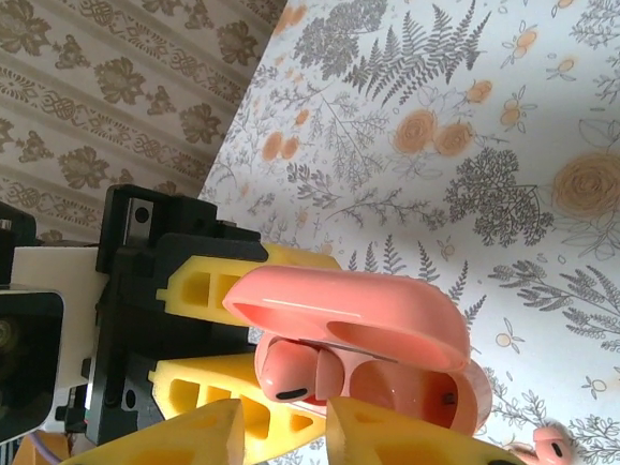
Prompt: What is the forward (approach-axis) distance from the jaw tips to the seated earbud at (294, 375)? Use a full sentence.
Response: Along where the gripper points, the separation between its tips and the seated earbud at (294, 375) is 0.012 meters.

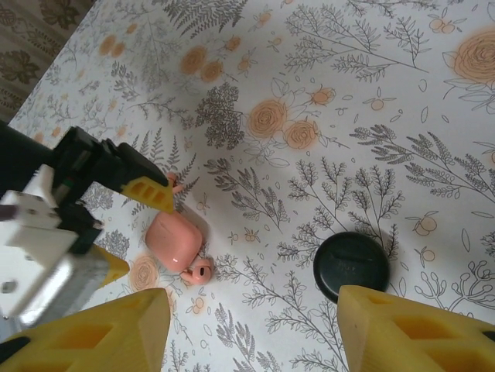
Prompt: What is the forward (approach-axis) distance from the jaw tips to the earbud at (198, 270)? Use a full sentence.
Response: Along where the gripper points, the separation between its tips and the earbud at (198, 270) is 0.131 meters.

